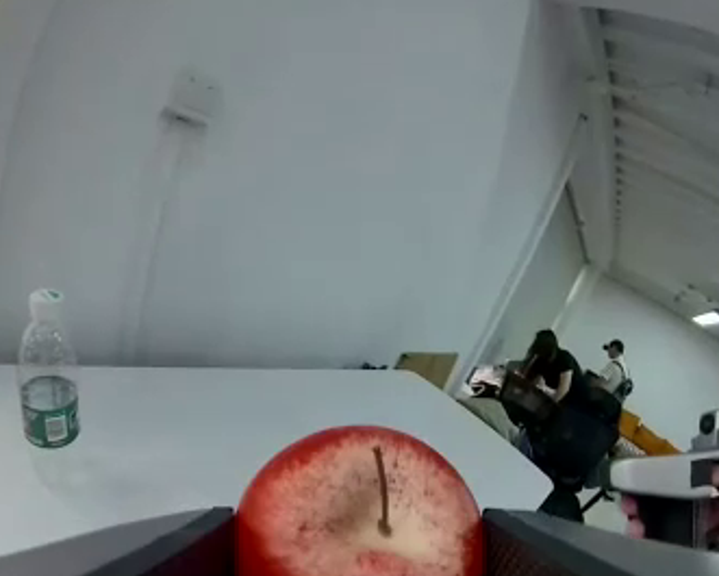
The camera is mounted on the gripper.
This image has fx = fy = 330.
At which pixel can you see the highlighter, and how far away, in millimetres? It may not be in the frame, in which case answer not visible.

not visible

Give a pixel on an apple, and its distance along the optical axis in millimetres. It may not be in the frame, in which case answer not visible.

361,551, 59 millimetres

